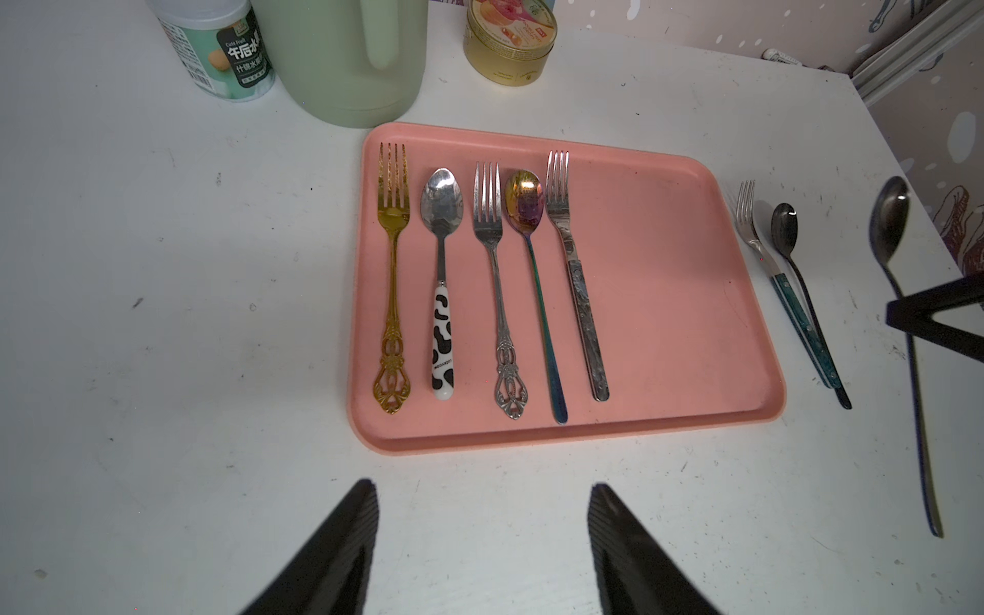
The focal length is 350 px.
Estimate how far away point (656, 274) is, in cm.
34.1
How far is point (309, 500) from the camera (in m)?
0.22
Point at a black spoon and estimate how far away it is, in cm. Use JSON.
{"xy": [784, 229], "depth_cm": 38.2}
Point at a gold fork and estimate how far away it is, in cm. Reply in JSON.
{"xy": [391, 387], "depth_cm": 24.9}
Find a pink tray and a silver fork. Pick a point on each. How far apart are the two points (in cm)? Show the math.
Pink tray: pixel (692, 364), depth ≈ 31.6 cm
Silver fork: pixel (487, 206), depth ≈ 32.3 cm
Difference across the image ≈ 23.3 cm
Depth difference = 32.3 − 31.6 = 0.7 cm
Total distance = √(difference across the image² + depth difference²) = √(23.3² + 0.7²) = 23.3 cm
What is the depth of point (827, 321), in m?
0.37
